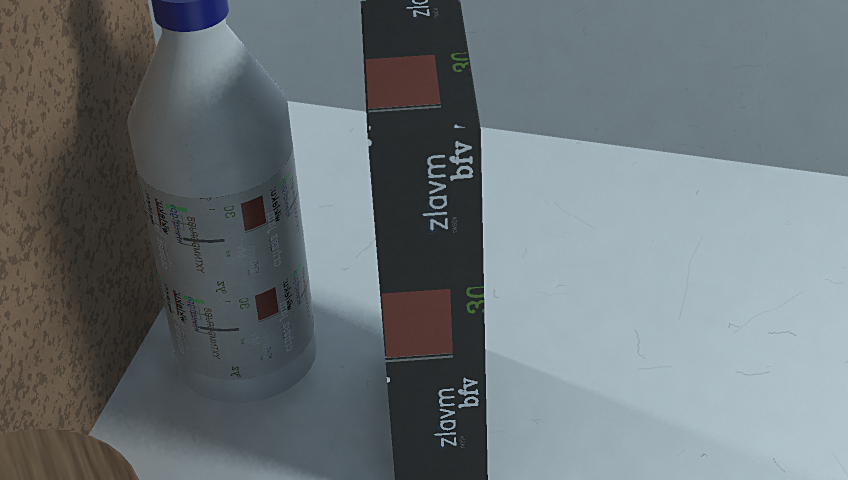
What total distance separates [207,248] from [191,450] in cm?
9.9

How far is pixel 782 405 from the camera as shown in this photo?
25.68 inches

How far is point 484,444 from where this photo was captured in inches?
23.60

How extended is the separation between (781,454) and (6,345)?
0.33 m

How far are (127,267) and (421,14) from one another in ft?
0.68

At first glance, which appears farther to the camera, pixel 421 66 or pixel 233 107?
pixel 233 107

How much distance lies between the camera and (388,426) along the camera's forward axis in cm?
65.2

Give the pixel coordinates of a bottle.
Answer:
(222, 208)

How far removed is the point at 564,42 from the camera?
1.04 metres

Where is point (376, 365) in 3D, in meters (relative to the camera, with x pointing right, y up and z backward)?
(-0.023, -0.060, -0.684)

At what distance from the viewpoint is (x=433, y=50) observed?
54.0 cm

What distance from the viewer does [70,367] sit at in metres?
0.63

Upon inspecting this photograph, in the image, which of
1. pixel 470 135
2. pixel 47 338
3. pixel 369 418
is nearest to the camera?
pixel 470 135

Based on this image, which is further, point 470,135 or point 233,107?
point 233,107

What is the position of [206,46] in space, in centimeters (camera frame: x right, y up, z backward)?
(-8.7, 7.7, -57.3)

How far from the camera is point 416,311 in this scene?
55.1cm

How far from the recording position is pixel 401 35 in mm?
550

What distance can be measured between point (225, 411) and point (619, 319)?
0.642ft
